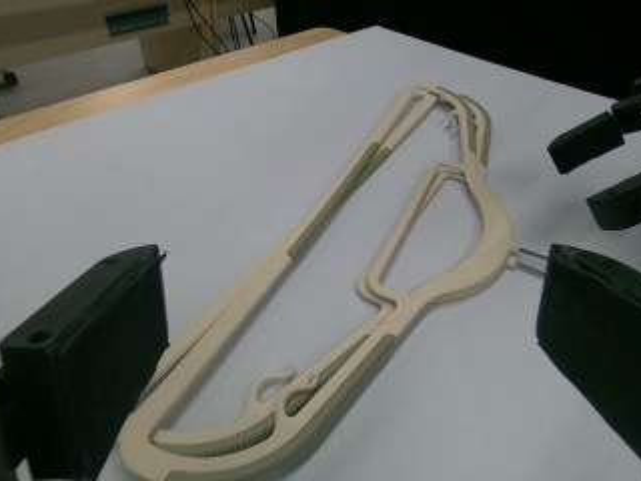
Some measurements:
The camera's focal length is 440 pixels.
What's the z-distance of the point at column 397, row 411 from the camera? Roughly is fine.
8 inches
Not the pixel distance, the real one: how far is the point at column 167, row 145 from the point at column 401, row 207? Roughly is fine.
8 inches
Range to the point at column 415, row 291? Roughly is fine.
10 inches
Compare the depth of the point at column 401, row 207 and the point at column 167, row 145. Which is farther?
The point at column 167, row 145
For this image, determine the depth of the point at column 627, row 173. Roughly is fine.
14 inches
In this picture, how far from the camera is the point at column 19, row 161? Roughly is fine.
13 inches
